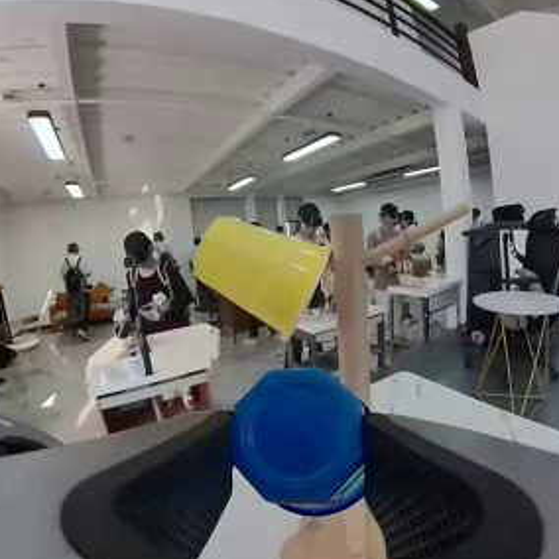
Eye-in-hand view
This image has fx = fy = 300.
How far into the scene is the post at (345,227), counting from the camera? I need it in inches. 7.2 in
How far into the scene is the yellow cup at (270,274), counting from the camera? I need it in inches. 7.2 in
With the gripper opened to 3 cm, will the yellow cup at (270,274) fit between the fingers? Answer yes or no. no
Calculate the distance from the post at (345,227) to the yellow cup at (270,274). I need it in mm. 55 mm
